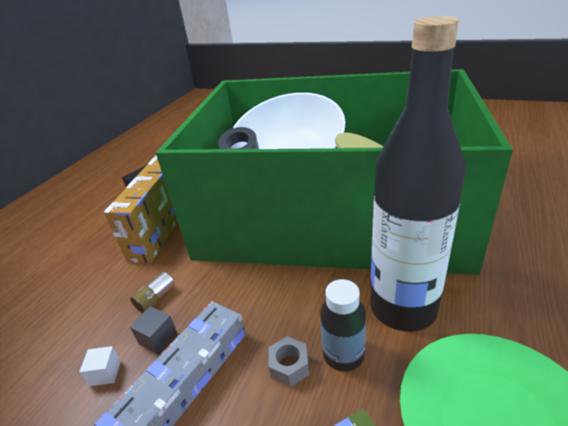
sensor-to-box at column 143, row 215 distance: 53.4 cm
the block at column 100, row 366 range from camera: 39.6 cm
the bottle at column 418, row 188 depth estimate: 31.8 cm
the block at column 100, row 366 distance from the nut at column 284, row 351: 18.7 cm
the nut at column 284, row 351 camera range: 40.7 cm
